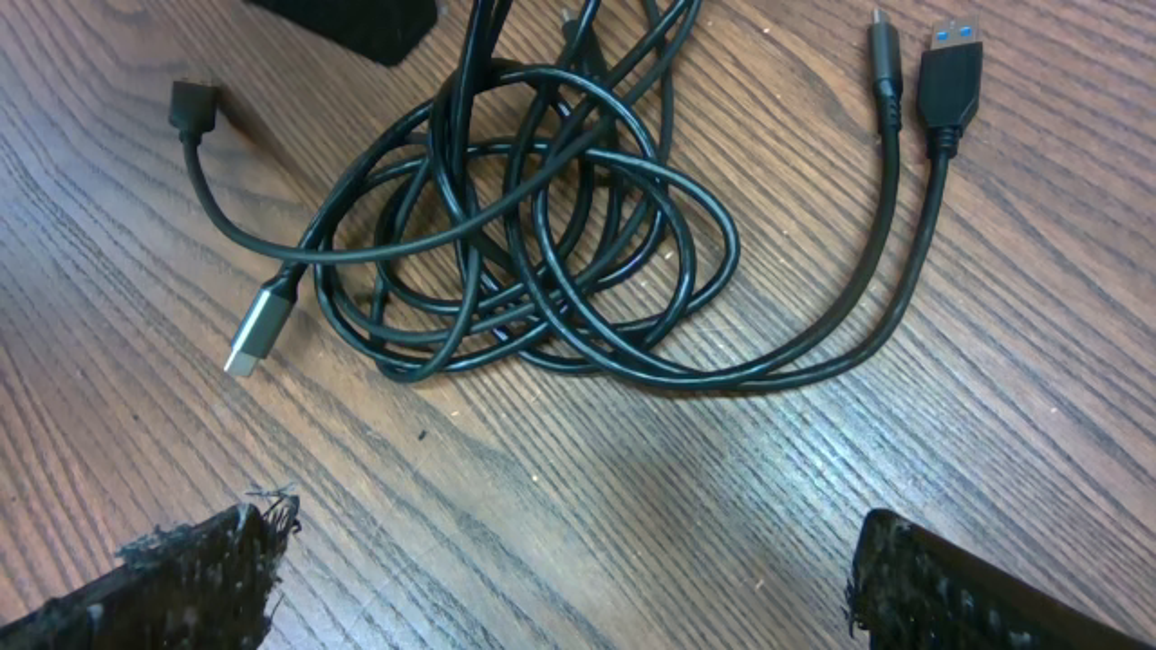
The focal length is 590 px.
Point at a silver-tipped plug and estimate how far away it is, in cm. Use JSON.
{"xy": [266, 316], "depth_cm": 18.5}
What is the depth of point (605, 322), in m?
0.169
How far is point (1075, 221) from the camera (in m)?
0.168
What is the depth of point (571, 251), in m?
0.192
